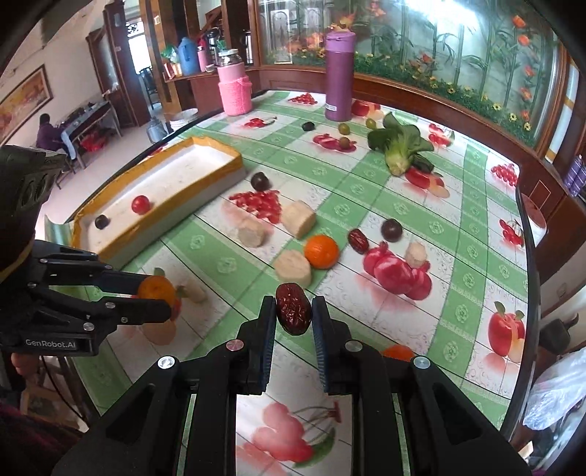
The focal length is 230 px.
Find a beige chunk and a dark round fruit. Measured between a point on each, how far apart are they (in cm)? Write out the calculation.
Beige chunk: at (292, 266), depth: about 20.6 cm
Dark round fruit: at (391, 230), depth: about 24.4 cm
Offset across the image: about 12.2 cm
Depth offset = 24.4 - 20.6 = 3.8 cm
Distance = sqrt(offset across the image^2 + depth offset^2) = sqrt(12.2^2 + 3.8^2) = 12.8 cm
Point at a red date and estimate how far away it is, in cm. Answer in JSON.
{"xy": [293, 308], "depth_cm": 11.4}
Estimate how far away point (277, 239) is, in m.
0.26
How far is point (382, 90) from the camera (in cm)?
90.5
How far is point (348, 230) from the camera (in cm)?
26.8
